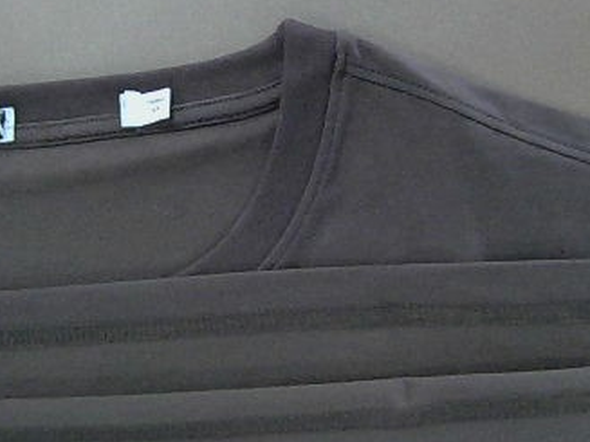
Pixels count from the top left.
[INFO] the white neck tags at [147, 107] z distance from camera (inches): 11.9
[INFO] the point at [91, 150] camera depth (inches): 12.0
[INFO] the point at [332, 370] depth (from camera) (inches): 11.9
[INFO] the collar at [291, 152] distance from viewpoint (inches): 11.9
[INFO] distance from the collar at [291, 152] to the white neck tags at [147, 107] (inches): 2.2
